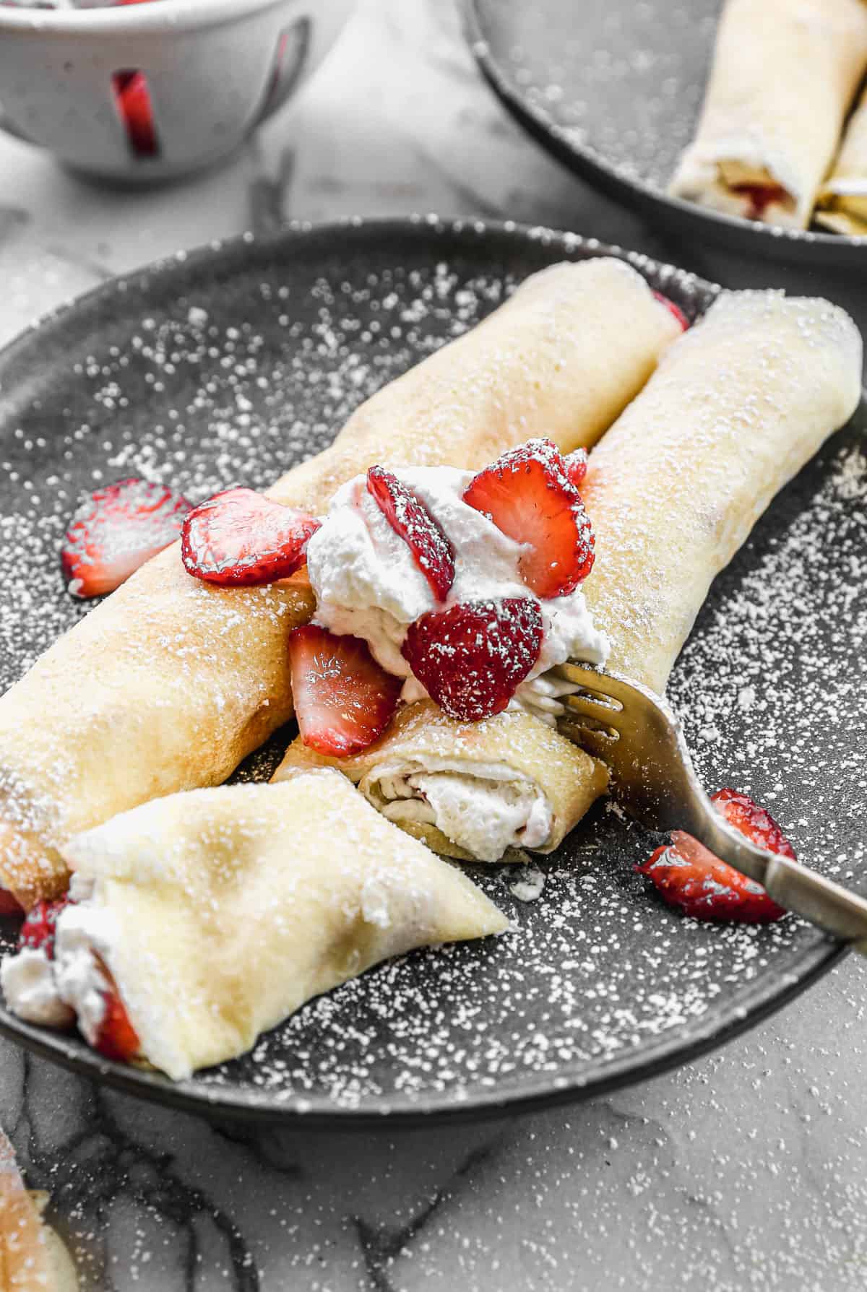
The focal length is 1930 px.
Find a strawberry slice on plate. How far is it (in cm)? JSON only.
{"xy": [714, 875], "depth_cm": 42.5}
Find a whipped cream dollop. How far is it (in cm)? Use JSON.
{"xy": [403, 594], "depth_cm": 43.7}
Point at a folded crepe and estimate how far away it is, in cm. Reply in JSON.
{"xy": [252, 910], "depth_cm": 40.9}
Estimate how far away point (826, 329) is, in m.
0.530
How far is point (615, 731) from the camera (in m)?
0.452
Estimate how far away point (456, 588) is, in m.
0.442
